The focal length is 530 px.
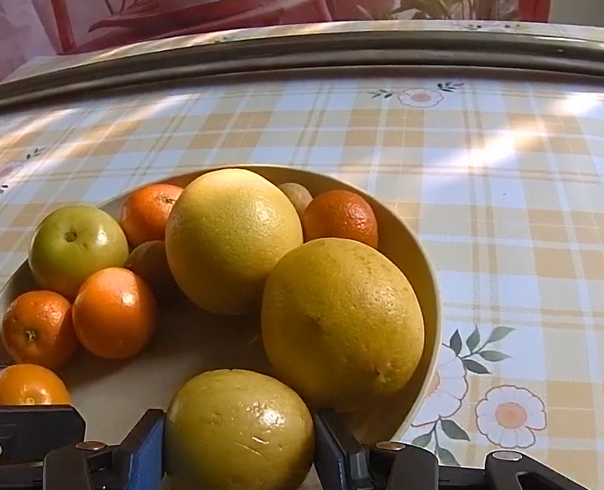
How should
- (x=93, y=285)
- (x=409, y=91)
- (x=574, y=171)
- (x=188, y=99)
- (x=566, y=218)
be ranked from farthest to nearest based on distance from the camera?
(x=188, y=99), (x=409, y=91), (x=574, y=171), (x=566, y=218), (x=93, y=285)

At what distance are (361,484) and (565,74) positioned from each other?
38.7 cm

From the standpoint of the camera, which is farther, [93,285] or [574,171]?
[574,171]

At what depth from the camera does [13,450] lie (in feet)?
0.45

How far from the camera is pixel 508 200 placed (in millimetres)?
272

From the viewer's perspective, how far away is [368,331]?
0.16 meters

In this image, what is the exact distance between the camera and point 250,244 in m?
0.20

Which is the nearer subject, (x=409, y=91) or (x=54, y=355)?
(x=54, y=355)

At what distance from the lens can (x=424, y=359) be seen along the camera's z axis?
172mm

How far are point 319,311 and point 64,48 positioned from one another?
717mm

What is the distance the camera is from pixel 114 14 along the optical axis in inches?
27.69

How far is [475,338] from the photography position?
21.0 cm

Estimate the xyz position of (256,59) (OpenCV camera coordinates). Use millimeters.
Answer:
(-35, -153, 424)

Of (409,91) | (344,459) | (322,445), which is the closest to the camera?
(344,459)

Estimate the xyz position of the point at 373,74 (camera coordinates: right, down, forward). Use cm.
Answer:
(5.8, -13.3, 40.4)

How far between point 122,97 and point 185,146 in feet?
0.45

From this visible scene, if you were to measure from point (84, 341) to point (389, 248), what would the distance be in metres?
0.13

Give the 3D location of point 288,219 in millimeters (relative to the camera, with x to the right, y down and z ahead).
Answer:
(-5, -10, 207)

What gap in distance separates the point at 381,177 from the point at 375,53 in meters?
0.15

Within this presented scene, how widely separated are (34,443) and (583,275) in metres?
0.24

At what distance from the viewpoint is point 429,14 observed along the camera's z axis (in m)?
0.90

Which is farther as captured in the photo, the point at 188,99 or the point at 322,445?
the point at 188,99

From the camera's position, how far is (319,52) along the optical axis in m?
0.41
